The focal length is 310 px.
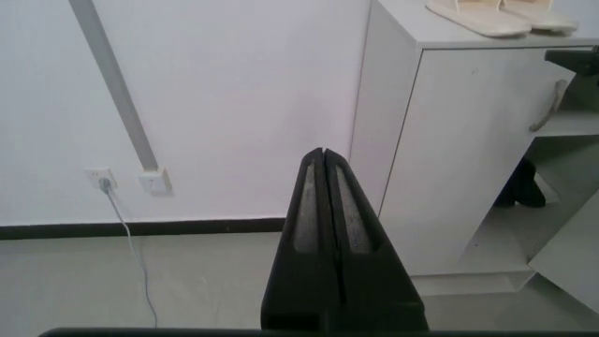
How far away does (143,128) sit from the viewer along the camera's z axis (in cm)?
72.6

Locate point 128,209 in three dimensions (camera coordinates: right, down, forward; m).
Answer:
(-0.499, 0.110, 0.893)

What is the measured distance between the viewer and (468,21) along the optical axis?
39.5 cm

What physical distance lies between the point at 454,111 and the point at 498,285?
72.7 cm

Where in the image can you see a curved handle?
[553, 105]

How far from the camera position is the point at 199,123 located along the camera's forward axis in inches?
28.66

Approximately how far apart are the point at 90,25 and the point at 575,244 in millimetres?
1114

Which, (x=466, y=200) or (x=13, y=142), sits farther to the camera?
(x=13, y=142)

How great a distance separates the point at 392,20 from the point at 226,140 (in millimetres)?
471

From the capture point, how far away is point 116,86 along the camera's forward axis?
25.43 inches

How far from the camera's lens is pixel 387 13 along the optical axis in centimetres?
47.8

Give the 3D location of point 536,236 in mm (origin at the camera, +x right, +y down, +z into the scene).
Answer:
(605, 163, 759)

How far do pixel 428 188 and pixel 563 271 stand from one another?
47.8 centimetres

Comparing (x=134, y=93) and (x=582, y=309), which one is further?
(x=582, y=309)

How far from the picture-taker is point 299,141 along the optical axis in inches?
30.82

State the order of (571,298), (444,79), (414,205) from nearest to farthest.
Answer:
(444,79)
(414,205)
(571,298)

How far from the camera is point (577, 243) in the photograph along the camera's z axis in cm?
67.1

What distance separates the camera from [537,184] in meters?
0.744
